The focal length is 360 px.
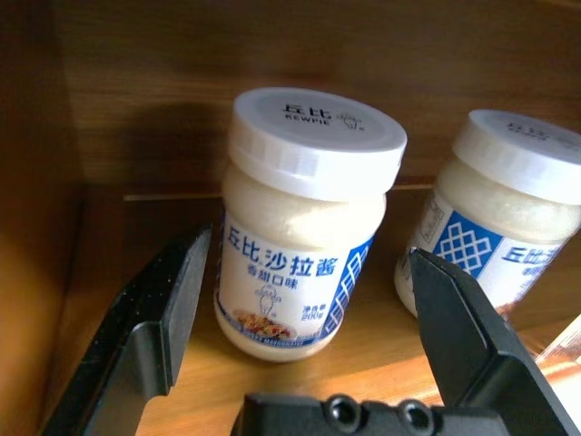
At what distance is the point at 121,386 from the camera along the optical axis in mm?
63

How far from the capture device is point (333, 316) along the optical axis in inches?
5.63

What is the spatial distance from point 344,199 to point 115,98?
0.14 m

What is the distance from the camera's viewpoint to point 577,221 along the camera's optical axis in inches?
5.35

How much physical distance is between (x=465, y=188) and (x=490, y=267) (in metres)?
0.04

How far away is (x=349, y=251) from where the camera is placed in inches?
4.78

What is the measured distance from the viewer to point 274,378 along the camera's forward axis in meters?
0.15

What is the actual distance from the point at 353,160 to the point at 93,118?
157mm

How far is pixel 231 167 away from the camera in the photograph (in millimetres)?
121

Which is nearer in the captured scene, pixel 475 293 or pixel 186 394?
pixel 475 293

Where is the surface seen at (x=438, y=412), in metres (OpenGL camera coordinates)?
(0.026, -0.035, -0.063)

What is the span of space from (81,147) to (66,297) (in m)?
0.09

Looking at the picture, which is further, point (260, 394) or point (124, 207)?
point (124, 207)

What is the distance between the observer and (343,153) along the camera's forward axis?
0.329ft

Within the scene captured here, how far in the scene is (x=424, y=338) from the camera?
9.8cm

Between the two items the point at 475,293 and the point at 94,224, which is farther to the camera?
the point at 94,224

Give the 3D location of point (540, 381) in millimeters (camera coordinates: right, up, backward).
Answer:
(48, -31, -68)

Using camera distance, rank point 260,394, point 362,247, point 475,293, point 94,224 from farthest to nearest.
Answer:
1. point 94,224
2. point 362,247
3. point 475,293
4. point 260,394

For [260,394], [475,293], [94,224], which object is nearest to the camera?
[260,394]

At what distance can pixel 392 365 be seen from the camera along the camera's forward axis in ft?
0.53

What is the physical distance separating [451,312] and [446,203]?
8.4 centimetres

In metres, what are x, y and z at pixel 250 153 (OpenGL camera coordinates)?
(-0.012, 0.020, -0.108)

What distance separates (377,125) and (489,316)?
0.242 feet
